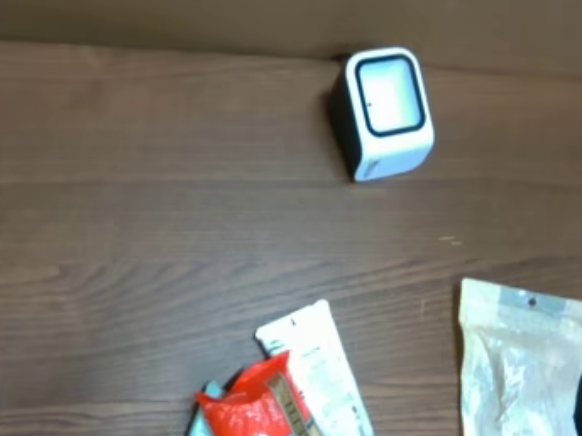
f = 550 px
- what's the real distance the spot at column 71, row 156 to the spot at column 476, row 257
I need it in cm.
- roughly 45.2 cm
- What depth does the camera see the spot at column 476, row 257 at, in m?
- The depth is 0.627 m.
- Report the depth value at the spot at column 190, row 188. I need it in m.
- Roughly 0.574 m.
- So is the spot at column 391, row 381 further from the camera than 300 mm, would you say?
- Yes
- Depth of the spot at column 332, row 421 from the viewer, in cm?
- 49.0 cm.
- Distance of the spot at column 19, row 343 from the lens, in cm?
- The depth is 48.5 cm.
